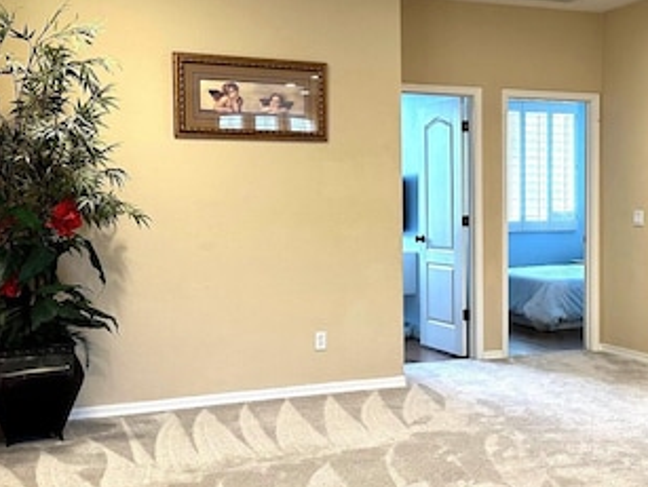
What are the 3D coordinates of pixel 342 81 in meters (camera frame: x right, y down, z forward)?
(0.13, -1.02, 5.69)

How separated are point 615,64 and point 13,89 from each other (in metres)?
4.32

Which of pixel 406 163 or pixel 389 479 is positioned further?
pixel 406 163

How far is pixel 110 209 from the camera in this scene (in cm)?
489

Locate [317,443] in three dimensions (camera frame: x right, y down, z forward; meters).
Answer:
(-0.02, 0.99, 4.53)

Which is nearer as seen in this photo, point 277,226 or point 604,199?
point 277,226

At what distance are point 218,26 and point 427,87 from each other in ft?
5.99

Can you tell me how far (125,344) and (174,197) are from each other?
881 millimetres

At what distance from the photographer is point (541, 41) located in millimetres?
6863

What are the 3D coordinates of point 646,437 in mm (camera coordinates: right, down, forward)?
(1631, 987, 4389)

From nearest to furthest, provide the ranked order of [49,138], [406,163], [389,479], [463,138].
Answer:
1. [389,479]
2. [49,138]
3. [463,138]
4. [406,163]

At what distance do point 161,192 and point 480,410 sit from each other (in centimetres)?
222

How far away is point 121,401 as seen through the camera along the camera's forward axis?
5354 mm

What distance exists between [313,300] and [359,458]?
159 cm

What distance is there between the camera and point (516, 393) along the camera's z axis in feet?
18.2

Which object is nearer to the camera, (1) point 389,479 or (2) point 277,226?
(1) point 389,479

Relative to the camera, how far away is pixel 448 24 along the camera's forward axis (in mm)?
6653

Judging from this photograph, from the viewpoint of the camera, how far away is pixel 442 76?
6666mm

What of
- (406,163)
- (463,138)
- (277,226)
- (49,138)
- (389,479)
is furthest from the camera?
(406,163)

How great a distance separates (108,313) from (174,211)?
0.67 metres

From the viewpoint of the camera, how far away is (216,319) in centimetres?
549

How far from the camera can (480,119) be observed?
673 cm

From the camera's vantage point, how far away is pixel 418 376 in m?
6.17
